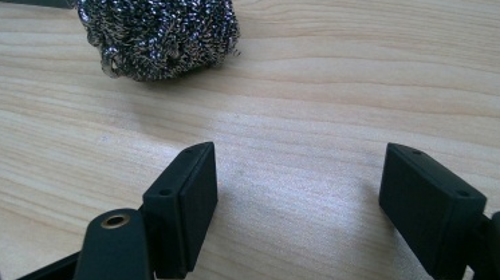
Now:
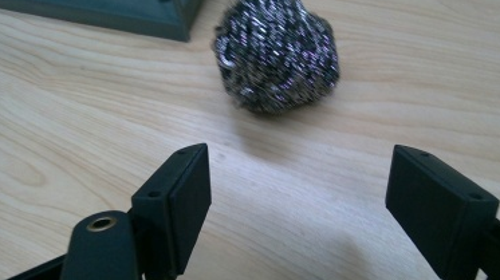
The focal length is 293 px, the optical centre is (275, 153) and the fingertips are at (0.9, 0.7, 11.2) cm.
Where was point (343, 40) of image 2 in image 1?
out of view
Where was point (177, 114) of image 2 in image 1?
[51, 93]
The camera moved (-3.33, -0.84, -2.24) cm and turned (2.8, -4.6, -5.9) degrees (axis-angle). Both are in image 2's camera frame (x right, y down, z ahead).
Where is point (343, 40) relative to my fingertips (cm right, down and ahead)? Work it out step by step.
Same point in image 1: out of view, so can't triangulate
Depth by eye: about 19.5 cm
Right of the camera = (x - centre x) * depth / focal length = (343 - 275) * 19.5 / 293 = 4.5 cm
Down from the camera = (y - centre y) * depth / focal length = (40 - 153) * 19.5 / 293 = -7.5 cm
Offset = (right, down, depth) - fingertips = (4.5, -7.5, 19.5) - (0.9, 0.7, 11.2) = (3.6, -8.2, 8.3) cm
Between the fingers? no
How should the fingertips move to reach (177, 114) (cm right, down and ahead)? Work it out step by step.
Same point in image 1: (51, 93)
Lens distortion: small
Corrected for the turn = (51, 93) rotated by (-2.8, 4.6, 5.9) degrees = (94, 91)
Disparity in x = 94 - 177 = -83 px
Pixels from centre = 94 - 275 = -181 px
Depth = (focal length * move right - pixels from centre * move ahead) / disparity = (293 * (-3.33) - (-181) * (-2.24)) / (-83) = (-975.69 - 405.44) / (-83) = -1381.13 / (-83) = 16.6 cm
Right of the camera = (x - centre x) * depth / focal length = (177 - 275) * 16.6 / 293 = -5.6 cm
Down from the camera = (y - centre y) * depth / focal length = (114 - 153) * 16.6 / 293 = -2.2 cm
Offset = (right, down, depth) - fingertips = (-5.6, -2.2, 16.6) - (0.9, 0.7, 11.2) = (-6.5, -2.9, 5.4) cm
Between the fingers? no
